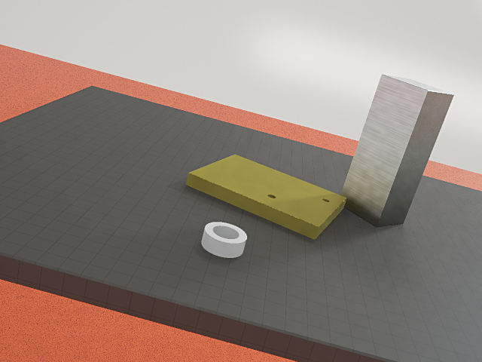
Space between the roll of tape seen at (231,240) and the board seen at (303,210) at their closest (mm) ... 97
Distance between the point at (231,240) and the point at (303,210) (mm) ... 170
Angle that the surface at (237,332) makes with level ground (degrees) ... 90
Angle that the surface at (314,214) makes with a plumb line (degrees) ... 90
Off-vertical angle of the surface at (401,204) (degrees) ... 0
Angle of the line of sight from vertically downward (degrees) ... 70
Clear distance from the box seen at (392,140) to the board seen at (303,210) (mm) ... 5
